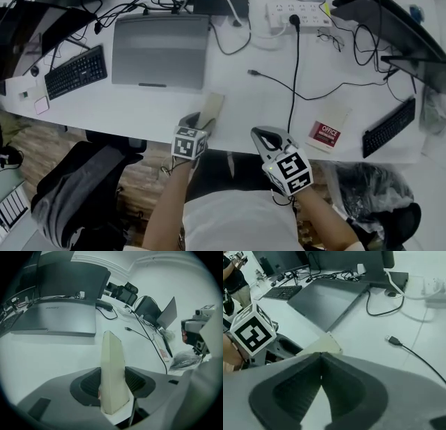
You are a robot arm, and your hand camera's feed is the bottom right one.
I'd like the distance from the camera to the case at (324, 343). Use a full sentence. Along the camera's viewing axis, the case at (324, 343) is 31.2 cm out.
I'd like the distance from the camera to the point at (303, 270). Use a full sentence. Along the camera's viewing axis, the point at (303, 270) is 86.4 cm out.
I'd like the distance from the camera to the point at (245, 316). Use a full sentence. Along the camera's viewing axis, the point at (245, 316) is 16.5 cm out.
I'd like the distance from the camera to the point at (326, 347). Use a full sentence. Along the camera's viewing axis, the point at (326, 347) is 30.8 cm out.
I'd like the distance from the camera to the point at (292, 322). Use a full sentence. Along the camera's viewing axis, the point at (292, 322) is 46.8 cm out.
I'd like the distance from the camera to the point at (411, 276). Use a full sentence. Along the camera's viewing axis, the point at (411, 276) is 36.1 cm out.
Estimate, in the real 3D scene, the distance from the case at (324, 343) to the point at (245, 316). Use a full sentence. In the real scene, the case at (324, 343) and the point at (245, 316) are separated by 20.2 cm, point to point.
From the camera, how far is the point at (405, 358)? Use a full sentence. The range from the camera to the point at (405, 358) is 24.8 cm.
